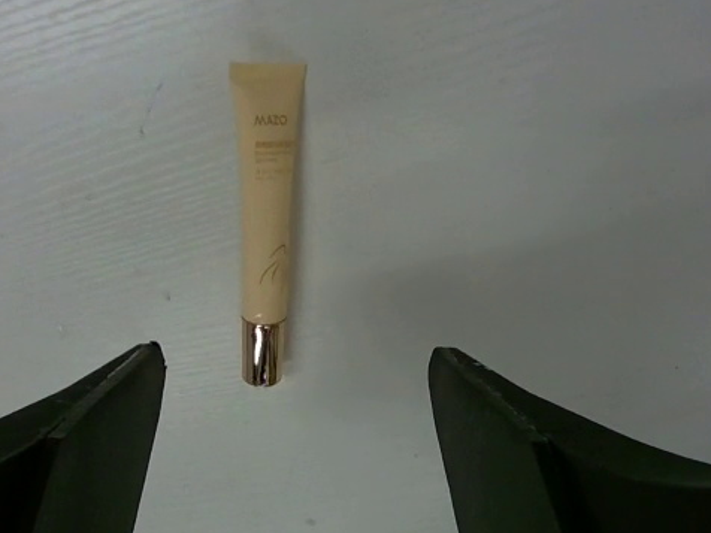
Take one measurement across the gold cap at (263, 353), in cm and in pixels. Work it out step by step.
Physical size ≈ 1.6 cm
Edge pixels: (242, 352), (283, 354)
Apparent size = √((283 − 242)² + (354 − 352)²) = 41 px
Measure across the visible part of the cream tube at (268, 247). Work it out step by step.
Physical size ≈ 12.3 cm
Edge pixels: (268, 64), (268, 385)
Apparent size = 385 − 64 = 321 px
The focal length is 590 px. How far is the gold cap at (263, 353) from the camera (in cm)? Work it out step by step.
Distance from the camera = focal length × physical size ÷ apparent size = 590 × 1.6 ÷ 41 = 23.0 cm
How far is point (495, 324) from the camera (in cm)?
23.7
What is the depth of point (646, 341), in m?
0.23
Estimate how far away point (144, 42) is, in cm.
21.4
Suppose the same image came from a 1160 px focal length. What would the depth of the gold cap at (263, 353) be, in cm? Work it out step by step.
Distance from the camera = focal length × physical size ÷ apparent size = 1160 × 1.6 ÷ 41 = 45.3 cm
